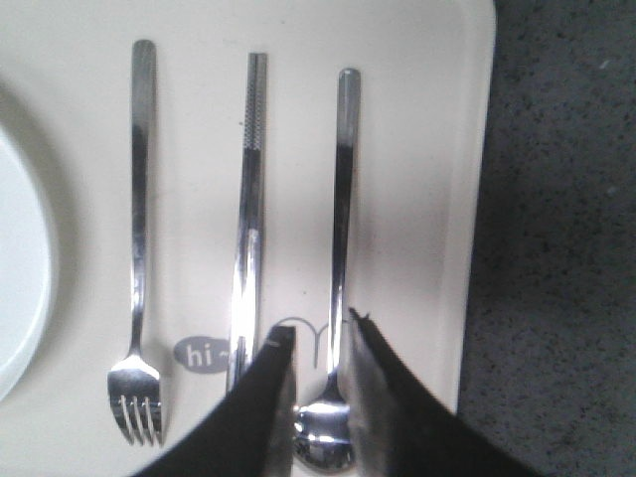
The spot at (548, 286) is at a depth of 0.217 m.
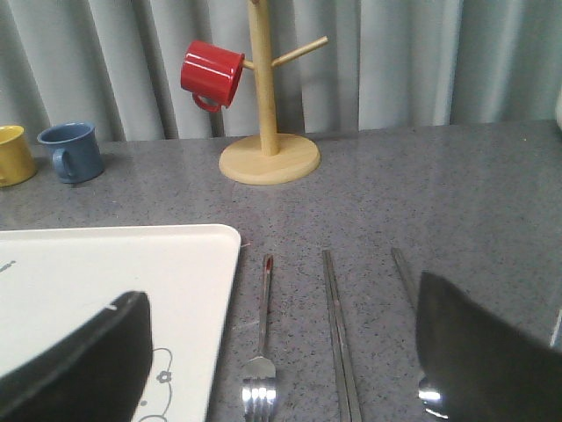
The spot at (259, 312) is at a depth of 0.379 m.
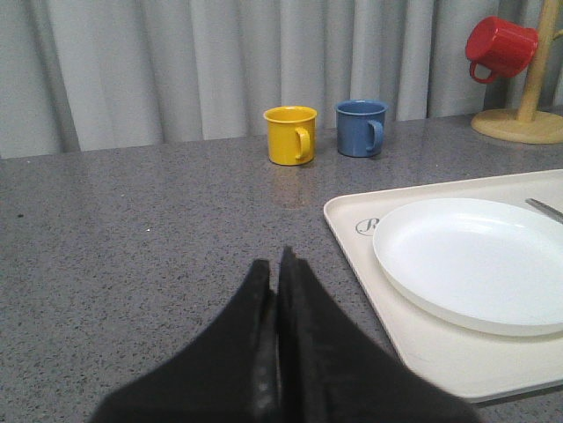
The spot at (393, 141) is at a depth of 0.688 m.
